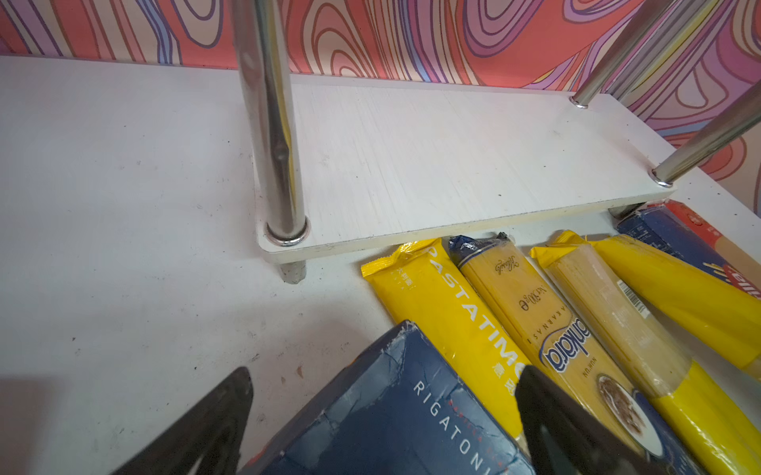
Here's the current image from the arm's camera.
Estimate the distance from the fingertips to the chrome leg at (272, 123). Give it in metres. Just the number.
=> 0.11
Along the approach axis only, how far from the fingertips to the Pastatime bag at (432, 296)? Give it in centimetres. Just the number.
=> 12
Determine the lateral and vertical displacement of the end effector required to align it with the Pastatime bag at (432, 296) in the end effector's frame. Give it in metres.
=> right: 0.04 and down: 0.06
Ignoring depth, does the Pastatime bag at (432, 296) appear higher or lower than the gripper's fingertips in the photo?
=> higher
